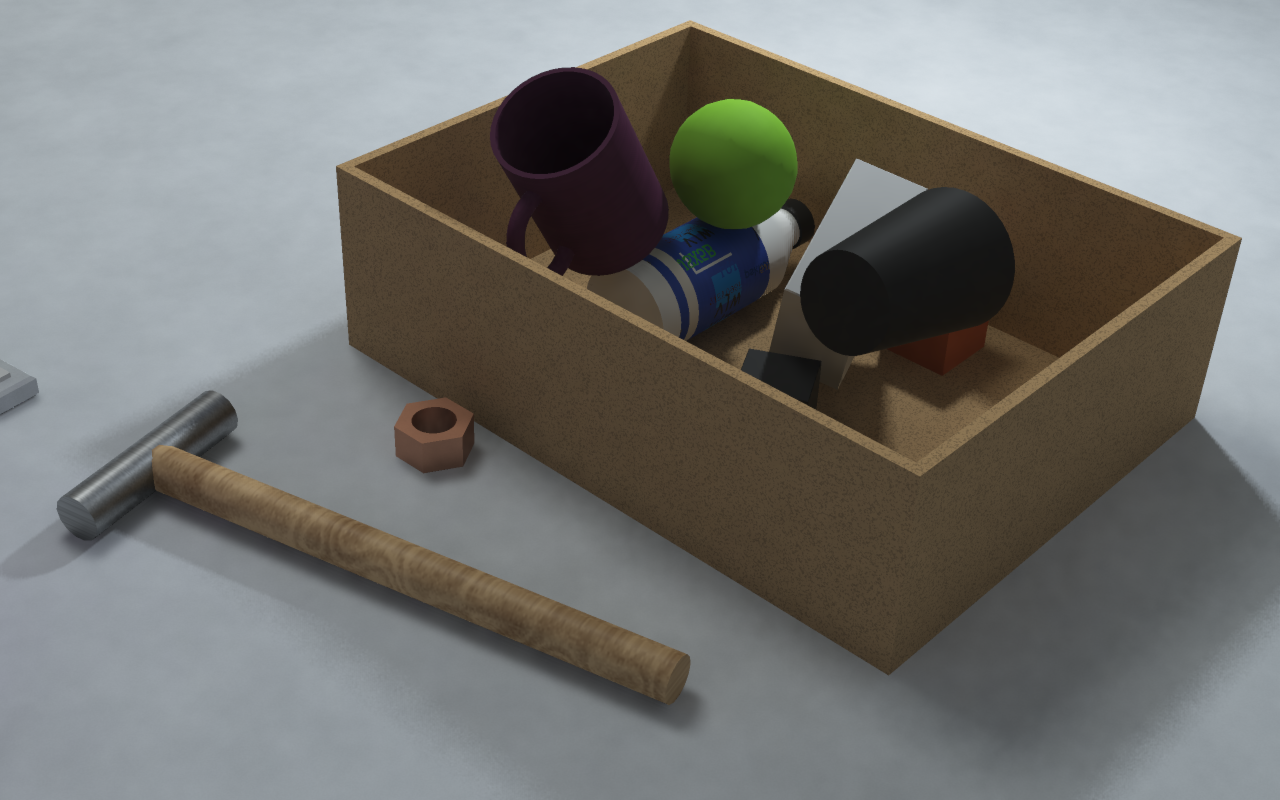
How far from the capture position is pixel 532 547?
35.84 inches

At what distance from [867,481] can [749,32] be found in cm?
74.2

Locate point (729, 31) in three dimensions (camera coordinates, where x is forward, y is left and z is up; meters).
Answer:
(1.457, -0.074, 0.304)

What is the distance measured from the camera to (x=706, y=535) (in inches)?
35.22

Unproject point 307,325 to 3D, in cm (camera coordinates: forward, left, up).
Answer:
(107.4, 20.2, 4.5)

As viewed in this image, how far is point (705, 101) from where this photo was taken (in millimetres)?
1184

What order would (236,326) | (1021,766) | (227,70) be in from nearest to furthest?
(1021,766) → (236,326) → (227,70)

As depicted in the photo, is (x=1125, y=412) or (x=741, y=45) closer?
(x=1125, y=412)

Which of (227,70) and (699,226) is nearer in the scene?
(699,226)

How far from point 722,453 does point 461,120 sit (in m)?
0.30

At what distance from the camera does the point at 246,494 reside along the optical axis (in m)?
0.90

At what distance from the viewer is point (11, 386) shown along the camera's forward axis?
0.99m

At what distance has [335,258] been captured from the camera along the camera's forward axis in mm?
1140

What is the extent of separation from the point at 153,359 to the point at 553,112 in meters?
0.28

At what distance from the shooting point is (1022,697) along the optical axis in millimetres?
833

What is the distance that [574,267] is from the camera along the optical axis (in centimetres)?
101.8

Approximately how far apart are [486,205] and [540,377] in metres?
0.19
